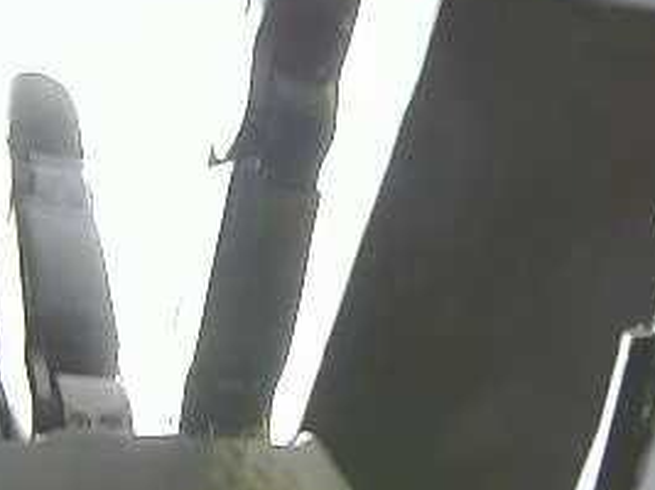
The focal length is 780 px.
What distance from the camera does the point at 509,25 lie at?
77.0cm

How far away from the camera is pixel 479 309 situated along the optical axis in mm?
809

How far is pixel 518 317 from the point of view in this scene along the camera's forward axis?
80.8 cm

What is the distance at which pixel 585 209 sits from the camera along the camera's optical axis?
803 mm

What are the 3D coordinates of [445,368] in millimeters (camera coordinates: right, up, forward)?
(119, -128, 809)

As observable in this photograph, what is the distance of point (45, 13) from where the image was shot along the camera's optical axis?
0.43 metres

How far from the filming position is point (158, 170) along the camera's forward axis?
0.49 m

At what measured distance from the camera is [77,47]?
442 mm

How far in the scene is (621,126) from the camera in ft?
2.62

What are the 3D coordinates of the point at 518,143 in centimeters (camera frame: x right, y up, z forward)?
(18.0, 9.4, 79.9)

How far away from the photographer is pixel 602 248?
0.80 metres
